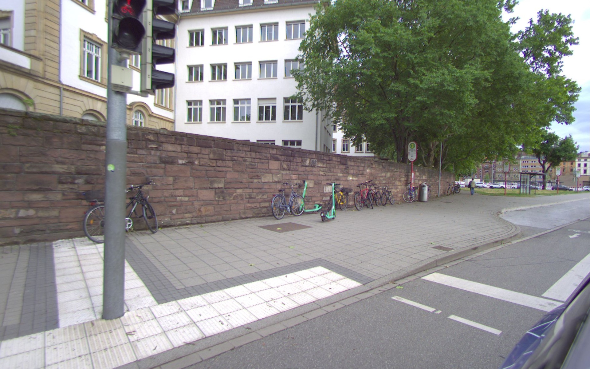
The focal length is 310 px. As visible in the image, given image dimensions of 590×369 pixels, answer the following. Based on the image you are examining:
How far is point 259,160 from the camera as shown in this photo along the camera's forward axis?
31.0ft

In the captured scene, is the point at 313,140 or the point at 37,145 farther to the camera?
the point at 313,140

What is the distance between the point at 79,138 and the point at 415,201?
1709cm

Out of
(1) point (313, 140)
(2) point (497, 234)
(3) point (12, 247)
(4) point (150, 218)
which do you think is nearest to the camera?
(3) point (12, 247)

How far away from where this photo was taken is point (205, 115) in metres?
27.3

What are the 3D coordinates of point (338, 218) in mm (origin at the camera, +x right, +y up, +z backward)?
(1512, -1167, -9790)

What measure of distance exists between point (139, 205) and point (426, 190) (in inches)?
788

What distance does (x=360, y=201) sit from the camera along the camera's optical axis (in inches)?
500

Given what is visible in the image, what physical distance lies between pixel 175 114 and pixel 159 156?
2282 cm

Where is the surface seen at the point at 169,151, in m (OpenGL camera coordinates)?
(-2.90, 0.68, -7.29)

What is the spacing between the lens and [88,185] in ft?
20.0

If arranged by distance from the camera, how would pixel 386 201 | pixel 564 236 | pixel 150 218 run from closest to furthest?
pixel 150 218 → pixel 564 236 → pixel 386 201

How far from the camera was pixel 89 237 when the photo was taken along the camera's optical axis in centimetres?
600

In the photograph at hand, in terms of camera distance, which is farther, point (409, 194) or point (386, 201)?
point (409, 194)

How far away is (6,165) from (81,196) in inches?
47.4

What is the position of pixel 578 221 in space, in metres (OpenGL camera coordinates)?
(12.79, -1.73, -13.57)

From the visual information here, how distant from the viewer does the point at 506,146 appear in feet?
103

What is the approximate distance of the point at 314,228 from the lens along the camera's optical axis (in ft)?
26.1

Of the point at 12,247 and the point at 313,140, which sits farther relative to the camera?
the point at 313,140

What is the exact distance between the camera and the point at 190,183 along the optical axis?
25.3ft

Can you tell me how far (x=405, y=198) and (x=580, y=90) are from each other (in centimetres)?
1727

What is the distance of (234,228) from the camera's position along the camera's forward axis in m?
7.44

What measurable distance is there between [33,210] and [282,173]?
6478mm
